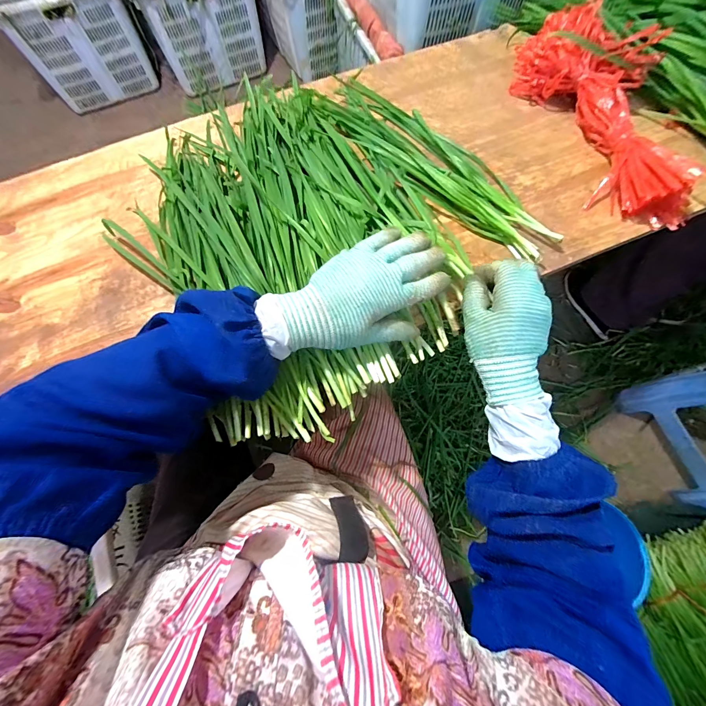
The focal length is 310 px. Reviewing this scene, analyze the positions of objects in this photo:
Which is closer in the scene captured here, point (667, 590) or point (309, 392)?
point (309, 392)

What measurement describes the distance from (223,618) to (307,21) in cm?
170.1

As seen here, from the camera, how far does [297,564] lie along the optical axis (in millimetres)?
238

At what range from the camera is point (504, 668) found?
0.687ft

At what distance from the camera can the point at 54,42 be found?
1.16 metres

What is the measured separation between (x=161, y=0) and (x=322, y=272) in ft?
5.03

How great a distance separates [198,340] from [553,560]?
1.132 ft

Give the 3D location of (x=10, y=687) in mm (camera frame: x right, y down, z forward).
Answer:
(-152, 149, 139)

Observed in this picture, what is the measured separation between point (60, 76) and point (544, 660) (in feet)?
6.96

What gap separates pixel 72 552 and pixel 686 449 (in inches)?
45.68

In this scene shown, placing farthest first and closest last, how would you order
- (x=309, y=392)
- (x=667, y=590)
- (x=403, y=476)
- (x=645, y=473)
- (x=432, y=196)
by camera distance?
(x=645, y=473) > (x=667, y=590) > (x=403, y=476) > (x=432, y=196) > (x=309, y=392)

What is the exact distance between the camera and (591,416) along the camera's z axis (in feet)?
2.98

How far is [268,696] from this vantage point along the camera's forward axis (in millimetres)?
182

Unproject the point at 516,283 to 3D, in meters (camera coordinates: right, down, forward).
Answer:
(0.143, -0.061, 0.272)

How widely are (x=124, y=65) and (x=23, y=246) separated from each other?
1.44 m

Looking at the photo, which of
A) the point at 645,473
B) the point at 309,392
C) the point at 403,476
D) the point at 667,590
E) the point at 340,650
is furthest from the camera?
the point at 645,473

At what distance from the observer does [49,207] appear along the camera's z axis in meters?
0.44

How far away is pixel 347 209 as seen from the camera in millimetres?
381

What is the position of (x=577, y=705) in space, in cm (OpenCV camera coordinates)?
(13.7, 21.4, 18.9)

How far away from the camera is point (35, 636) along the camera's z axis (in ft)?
0.52

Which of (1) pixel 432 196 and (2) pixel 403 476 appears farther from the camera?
(2) pixel 403 476

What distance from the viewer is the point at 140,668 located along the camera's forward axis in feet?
0.58
